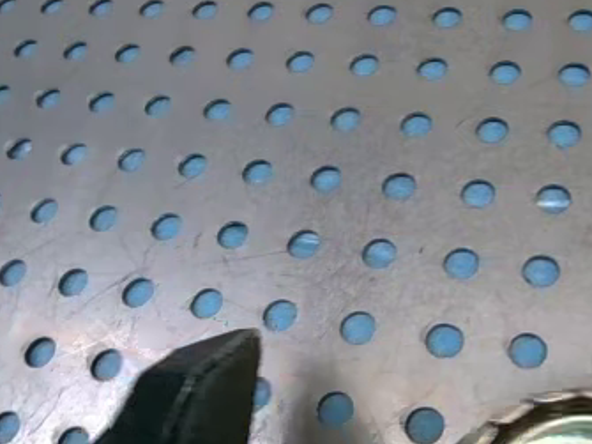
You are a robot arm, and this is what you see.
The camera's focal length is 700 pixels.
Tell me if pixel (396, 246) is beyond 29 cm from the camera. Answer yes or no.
No
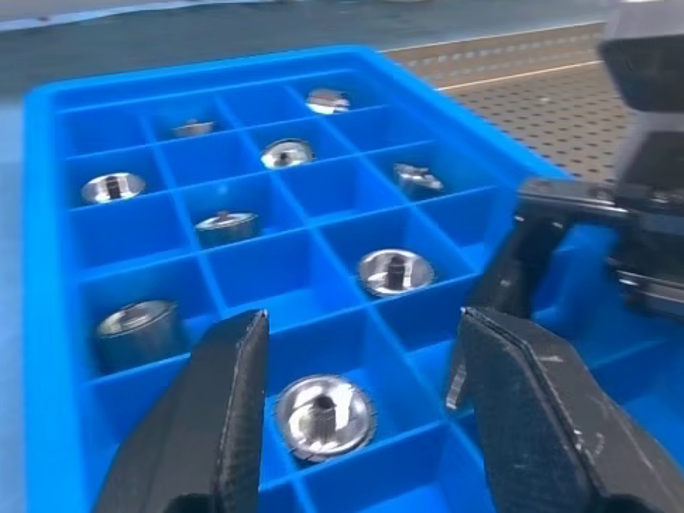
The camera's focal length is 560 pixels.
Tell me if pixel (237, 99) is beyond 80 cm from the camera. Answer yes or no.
No
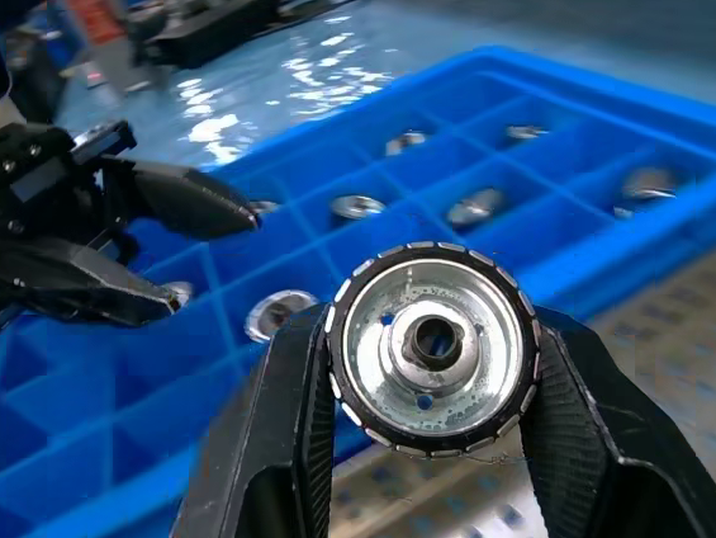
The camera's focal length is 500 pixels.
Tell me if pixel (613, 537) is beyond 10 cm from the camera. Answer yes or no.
No
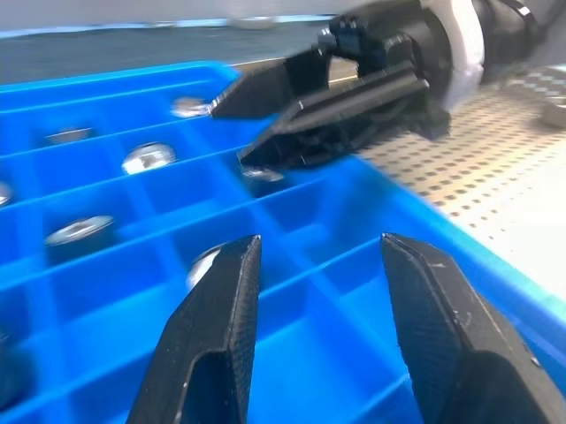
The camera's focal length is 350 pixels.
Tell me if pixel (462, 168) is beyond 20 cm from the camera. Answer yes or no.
Yes
